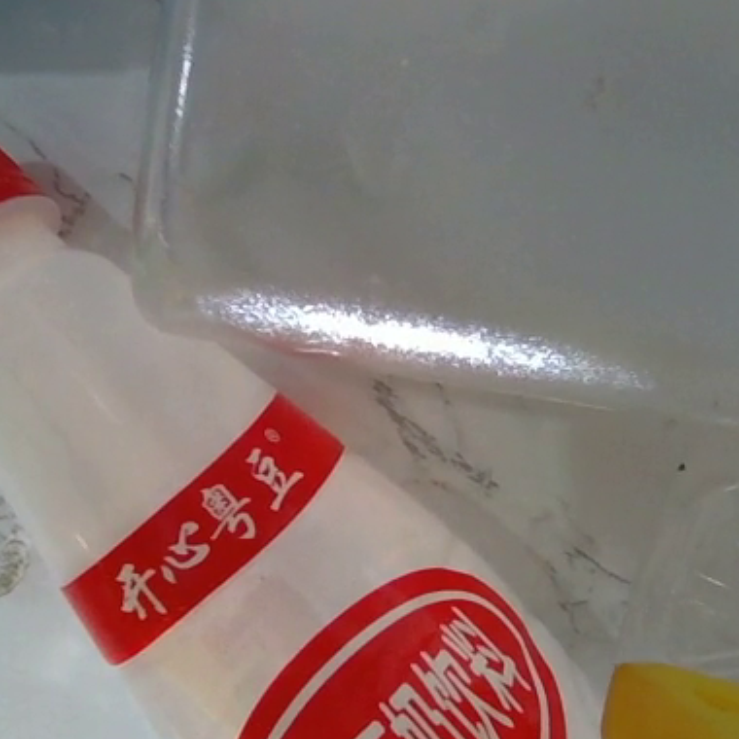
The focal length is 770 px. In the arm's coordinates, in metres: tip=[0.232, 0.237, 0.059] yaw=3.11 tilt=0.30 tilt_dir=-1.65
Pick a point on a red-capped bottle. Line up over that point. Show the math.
Red-capped bottle: at (249, 574)
Spot straight below the gripper: (292, 700)
Error right in the image ≈ -0.005 m
Error up in the image ≈ 0.015 m
Image right, in the arm's axes = (cos(yaw), sin(yaw)) = (cos(3.11), sin(3.11)) = (-1.000, 0.032)
Image up, in the arm's axes = (-sin(yaw), cos(yaw)) = (-0.032, -1.000)
Move = error right * image right + error up * image up = -0.005 * (-1.000, 0.032) + 0.015 * (-0.032, -1.000) = (0.005, -0.015) m
Goal = tip + move = (0.232, 0.237) + (0.005, -0.015) = (0.237, 0.222) m
Distance to move = sqrt(0.005^2 + (-0.015)^2) = 0.016 m
Already lined up (within 0.02 m)? 0.016 < 0.02, so yes
